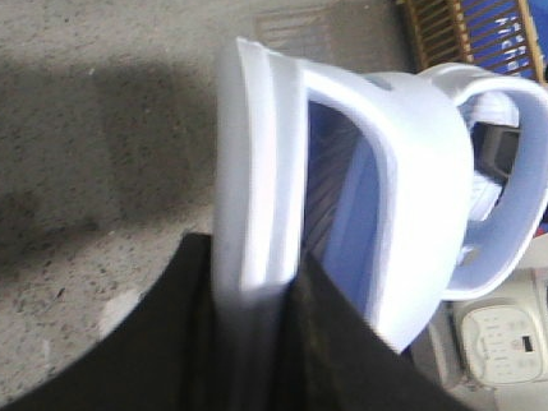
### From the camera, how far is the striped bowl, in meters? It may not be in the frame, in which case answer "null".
null

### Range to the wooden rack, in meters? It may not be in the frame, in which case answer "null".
About 1.36 m from the camera.

